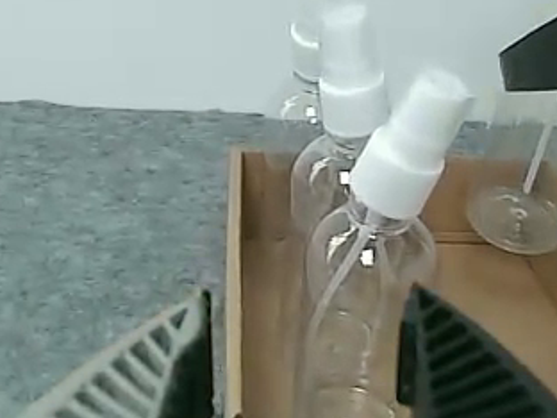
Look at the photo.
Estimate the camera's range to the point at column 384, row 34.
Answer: 49.5 cm.
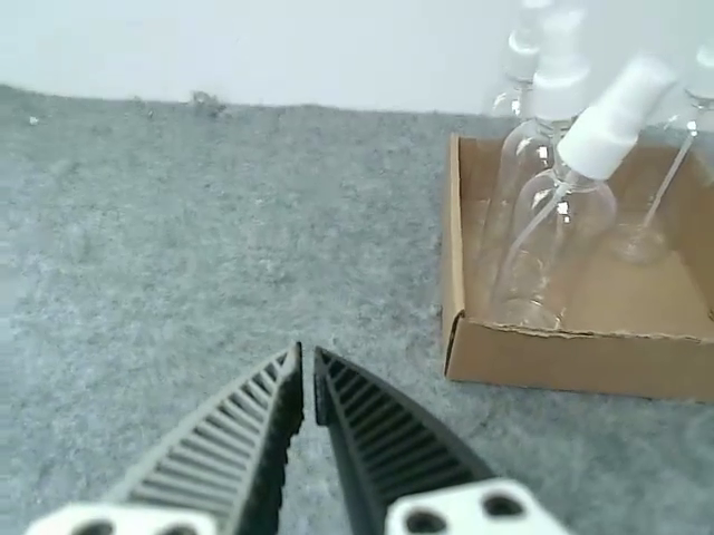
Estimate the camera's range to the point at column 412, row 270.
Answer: 32.4 cm.
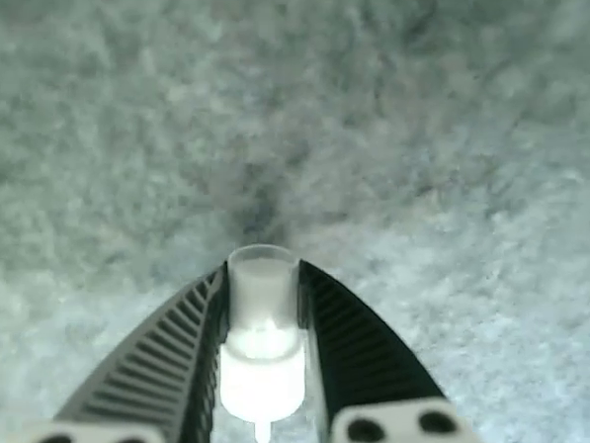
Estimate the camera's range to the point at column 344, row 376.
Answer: 9.0 cm.
